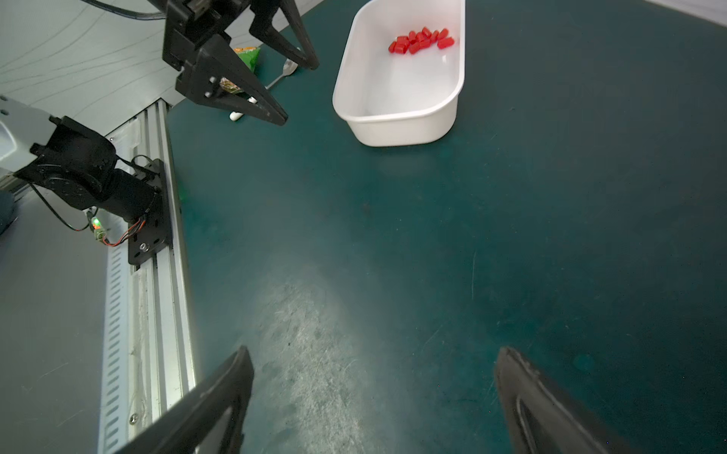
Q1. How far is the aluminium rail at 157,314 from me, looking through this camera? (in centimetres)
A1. 35.4 centimetres

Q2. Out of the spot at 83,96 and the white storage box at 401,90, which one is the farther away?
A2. the spot at 83,96

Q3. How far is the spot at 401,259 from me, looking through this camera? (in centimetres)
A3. 29.6 centimetres

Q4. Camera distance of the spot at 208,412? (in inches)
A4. 2.9 inches

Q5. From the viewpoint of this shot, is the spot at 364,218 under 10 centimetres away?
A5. no

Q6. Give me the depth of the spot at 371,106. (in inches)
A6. 16.3 inches

